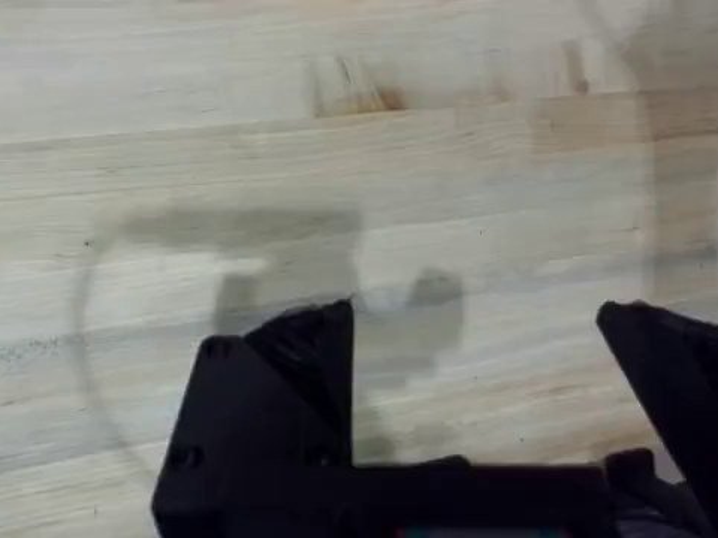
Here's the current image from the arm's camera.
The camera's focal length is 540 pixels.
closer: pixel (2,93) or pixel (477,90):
Pixel (2,93)
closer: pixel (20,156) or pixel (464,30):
Pixel (20,156)
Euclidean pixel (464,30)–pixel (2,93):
35 centimeters
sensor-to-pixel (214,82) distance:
41 centimeters
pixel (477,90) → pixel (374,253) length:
16 centimeters
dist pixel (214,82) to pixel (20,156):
15 centimeters
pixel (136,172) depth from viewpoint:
40 centimeters
